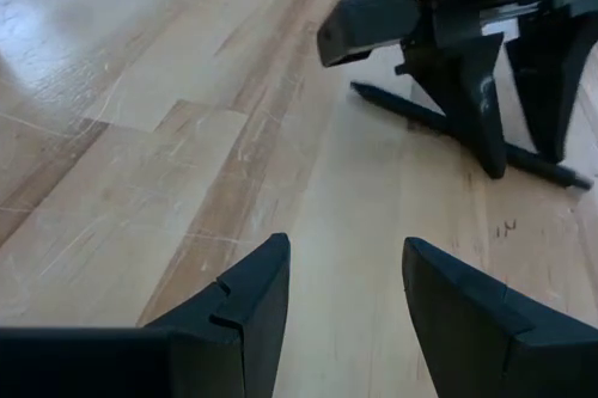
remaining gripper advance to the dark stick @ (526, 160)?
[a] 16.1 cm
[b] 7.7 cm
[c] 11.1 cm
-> c
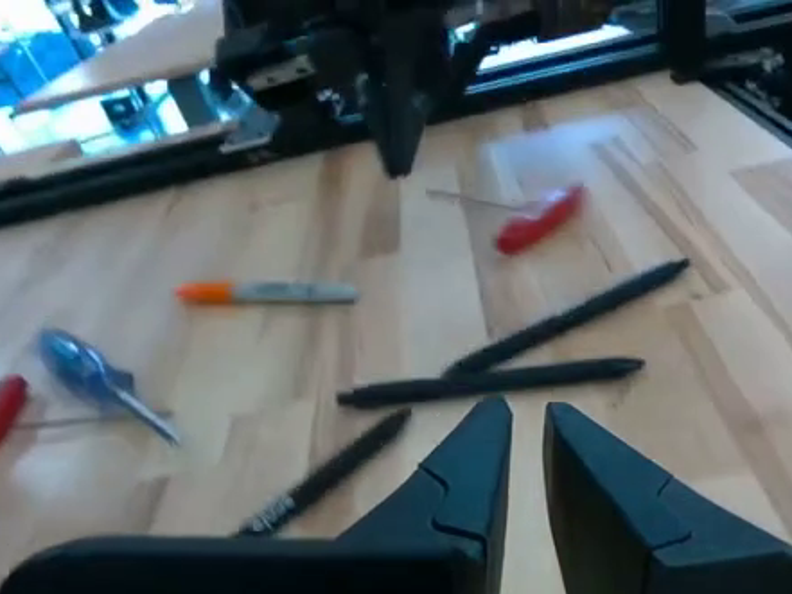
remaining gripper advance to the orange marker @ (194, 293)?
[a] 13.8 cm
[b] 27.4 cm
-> b
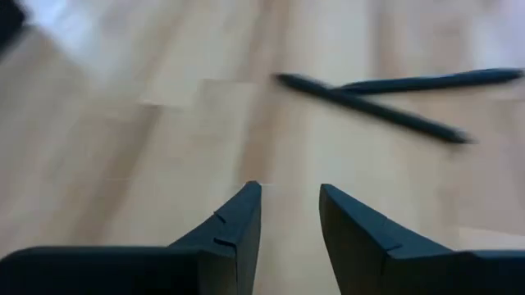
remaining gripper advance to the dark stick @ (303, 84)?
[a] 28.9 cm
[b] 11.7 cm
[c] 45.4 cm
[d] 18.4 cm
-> b
